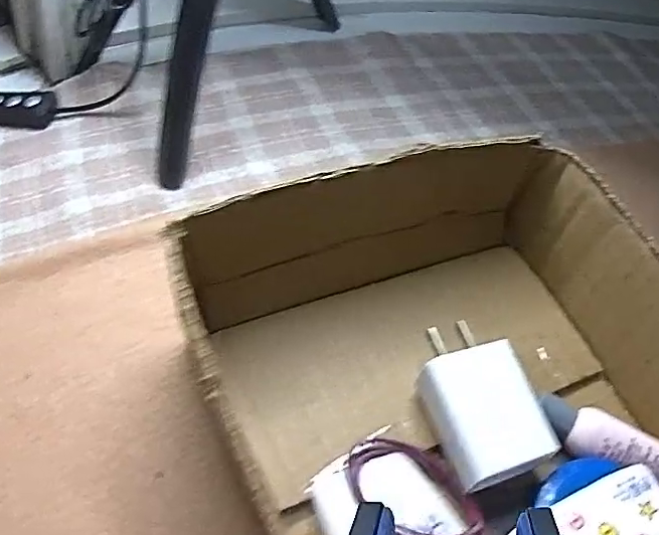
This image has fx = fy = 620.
**Question:** Could you estimate how far the spot at (162,47) is from the camera, in m?
**Answer:** 0.387 m

**Question:** I'm trying to figure out if the spot at (131,269) or the spot at (345,456) is closer to the camera. Which?
**Answer:** the spot at (345,456)

**Question:** Find which of the spot at (56,500) and the spot at (160,163) lies farther from the camera.
**Answer:** the spot at (160,163)

**Question:** Tell me the distance from the viewpoint to the spot at (429,508). Give it in m.
**Answer:** 0.185 m

